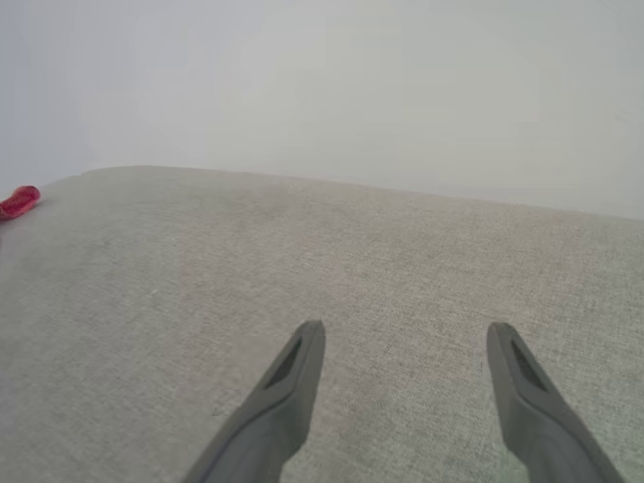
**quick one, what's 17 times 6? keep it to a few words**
It's 102

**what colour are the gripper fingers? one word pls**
Grey

**Tell me whether the surface at column 504, row 239 is closer to the camera than the surface at column 577, row 158.**
yes

**ok so the surface at column 565, row 323 and the surface at column 159, row 226, which one is further away from the camera in this shot
Tell me briefly.**
The surface at column 159, row 226 is the farther one.

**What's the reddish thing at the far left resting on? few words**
The speckled, textured surface

**Report the depth value at the pale wall at pixel column 402, row 63. Tell me briefly.**
Depth: 43.6 centimetres.

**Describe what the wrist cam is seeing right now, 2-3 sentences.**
Two dark gripper fingers reach in from the bottom of the frame over a mostly bare, speckled grey surface. A plain pale wall fills the background. A small red item is partly visible at the left edge.

